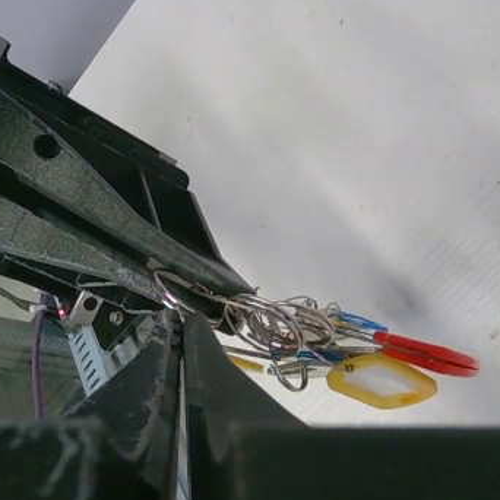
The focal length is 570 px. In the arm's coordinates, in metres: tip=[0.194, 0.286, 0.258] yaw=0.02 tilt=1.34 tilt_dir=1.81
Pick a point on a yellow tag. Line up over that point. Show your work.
Yellow tag: pixel (380, 382)
Going straight down, the gripper lands at: (477, 403)
Offset right in the picture ≈ 0.024 m (measured parallel to the ground, though from here the point appears left of the landing spot)
Offset up in the picture ≈ -0.010 m (measured parallel to the ground, though from here the point appears above the landing spot)
Picture right, in the arm's axes = (cos(yaw), sin(yaw)) = (cos(0.02), sin(0.02)) = (1.000, 0.020)
Picture up, in the arm's axes = (-sin(yaw), cos(yaw)) = (-0.020, 1.000)
Move = offset right · picture right + offset up · picture up = 0.024 · (1.000, 0.020) + (-0.010) · (-0.020, 1.000) = (0.024, -0.010) m
Target = tip + move = (0.194, 0.286) + (0.024, -0.010) = (0.218, 0.276) m
Distance to move = √(0.024² + (-0.010)²) = 0.026 m
Already lined up (within 0.02 m)? 0.026 ≥ 0.02, so no
